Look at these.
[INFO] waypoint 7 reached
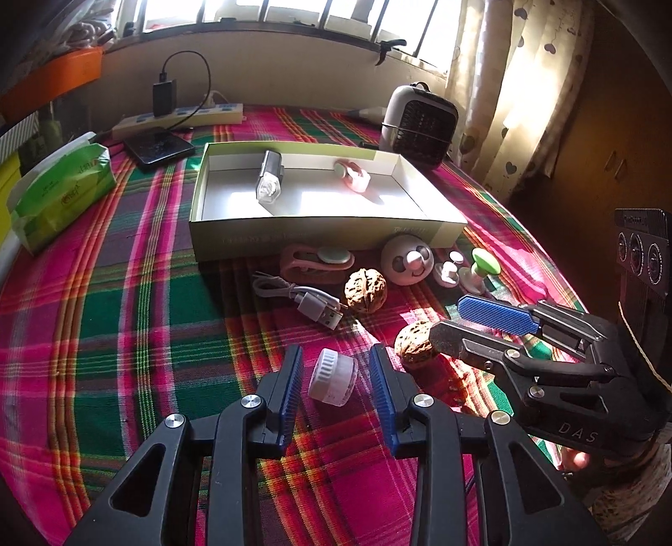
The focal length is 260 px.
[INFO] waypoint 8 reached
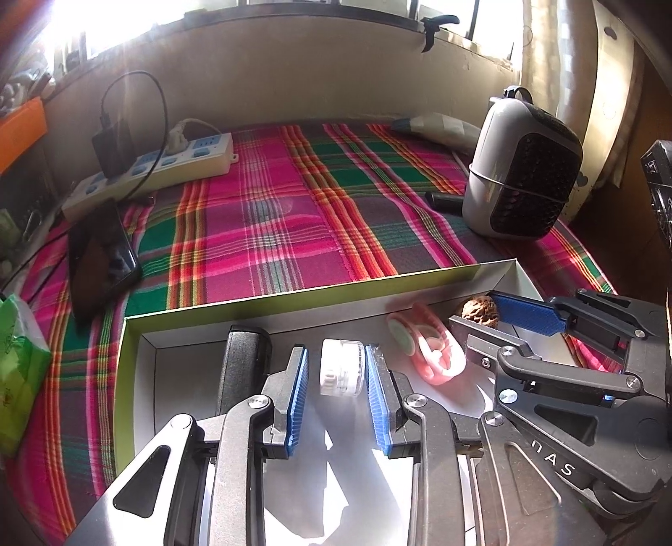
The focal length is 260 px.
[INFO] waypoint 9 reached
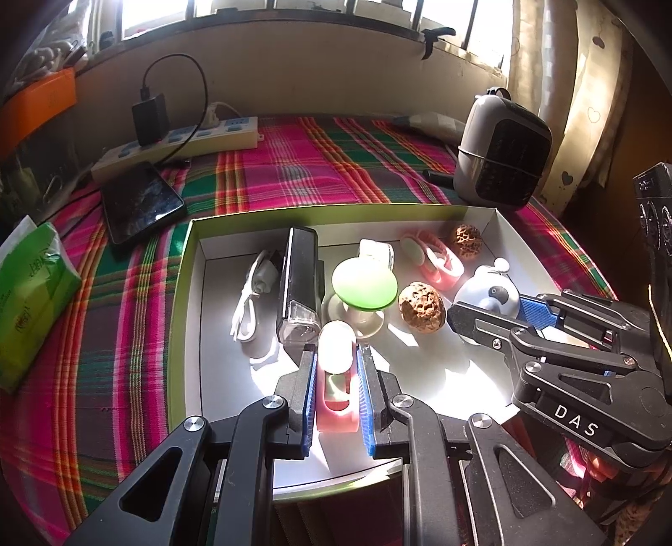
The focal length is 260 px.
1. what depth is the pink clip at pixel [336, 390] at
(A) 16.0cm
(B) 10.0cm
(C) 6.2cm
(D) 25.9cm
B
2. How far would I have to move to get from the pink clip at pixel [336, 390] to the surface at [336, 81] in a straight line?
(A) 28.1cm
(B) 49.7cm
B
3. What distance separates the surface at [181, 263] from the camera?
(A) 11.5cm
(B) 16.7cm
A
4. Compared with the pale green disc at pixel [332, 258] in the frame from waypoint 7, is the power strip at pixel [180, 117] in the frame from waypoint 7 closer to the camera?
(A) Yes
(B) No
B
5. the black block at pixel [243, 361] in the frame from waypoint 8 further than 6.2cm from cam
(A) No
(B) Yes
B
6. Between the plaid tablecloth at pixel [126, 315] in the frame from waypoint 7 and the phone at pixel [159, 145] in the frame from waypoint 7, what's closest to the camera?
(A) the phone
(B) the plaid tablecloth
B
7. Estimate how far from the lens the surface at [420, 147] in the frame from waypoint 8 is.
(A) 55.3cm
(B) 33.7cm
B
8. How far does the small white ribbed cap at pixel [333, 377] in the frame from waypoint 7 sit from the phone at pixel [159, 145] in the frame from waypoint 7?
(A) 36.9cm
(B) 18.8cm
A
